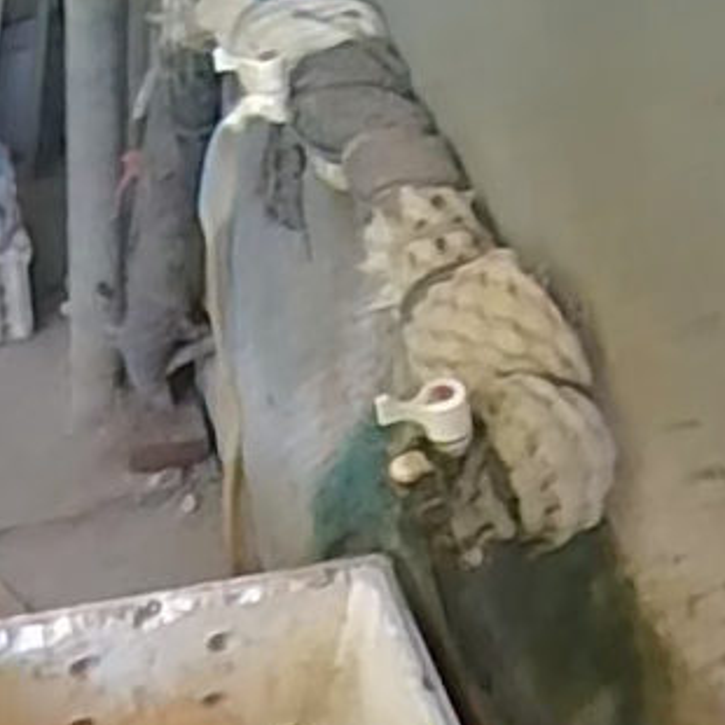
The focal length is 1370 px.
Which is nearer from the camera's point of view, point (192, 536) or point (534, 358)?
point (534, 358)

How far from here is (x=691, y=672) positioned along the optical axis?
92.2cm

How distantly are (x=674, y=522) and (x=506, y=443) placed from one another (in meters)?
0.123

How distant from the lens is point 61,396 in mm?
2091

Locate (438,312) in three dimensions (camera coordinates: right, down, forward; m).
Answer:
(0.053, -0.036, 0.963)

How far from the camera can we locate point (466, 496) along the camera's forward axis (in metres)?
0.906

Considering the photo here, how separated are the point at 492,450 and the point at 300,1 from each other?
0.524 metres

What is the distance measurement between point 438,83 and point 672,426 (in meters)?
0.407

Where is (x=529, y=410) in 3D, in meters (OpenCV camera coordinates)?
(0.108, 0.030, 0.890)

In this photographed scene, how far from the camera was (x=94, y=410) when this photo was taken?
2.092 meters

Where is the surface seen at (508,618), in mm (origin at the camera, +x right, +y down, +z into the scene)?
(128, 222, 1231)

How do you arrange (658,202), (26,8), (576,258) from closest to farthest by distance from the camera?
(658,202)
(576,258)
(26,8)

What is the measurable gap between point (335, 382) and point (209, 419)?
628mm

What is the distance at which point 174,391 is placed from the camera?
2.084 m

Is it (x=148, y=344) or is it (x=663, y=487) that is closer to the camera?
(x=663, y=487)

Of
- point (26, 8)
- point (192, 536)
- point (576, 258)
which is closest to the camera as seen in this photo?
point (576, 258)

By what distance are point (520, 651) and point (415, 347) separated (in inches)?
14.21

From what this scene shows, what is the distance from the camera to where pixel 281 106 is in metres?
1.168

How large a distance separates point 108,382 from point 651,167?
4.398 ft

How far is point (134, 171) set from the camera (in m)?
1.830

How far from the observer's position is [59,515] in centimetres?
199.1

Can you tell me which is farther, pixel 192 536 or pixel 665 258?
pixel 192 536

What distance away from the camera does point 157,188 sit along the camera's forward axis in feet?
6.002
